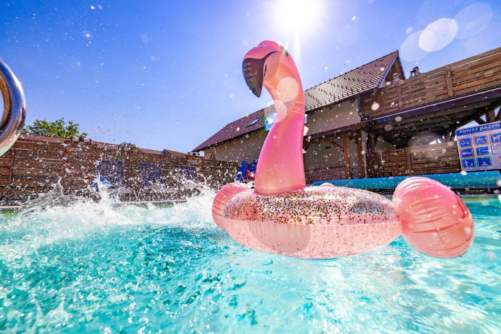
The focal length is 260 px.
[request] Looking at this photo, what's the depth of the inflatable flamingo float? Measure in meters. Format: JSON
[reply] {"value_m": 1.23}
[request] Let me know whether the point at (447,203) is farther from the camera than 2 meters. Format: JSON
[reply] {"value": false}
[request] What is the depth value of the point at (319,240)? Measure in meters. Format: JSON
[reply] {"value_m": 1.22}
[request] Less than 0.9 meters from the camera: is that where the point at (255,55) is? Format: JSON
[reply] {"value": false}
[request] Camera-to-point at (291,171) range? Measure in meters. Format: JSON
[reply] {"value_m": 1.34}
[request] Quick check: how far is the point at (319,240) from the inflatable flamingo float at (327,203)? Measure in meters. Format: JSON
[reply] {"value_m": 0.18}
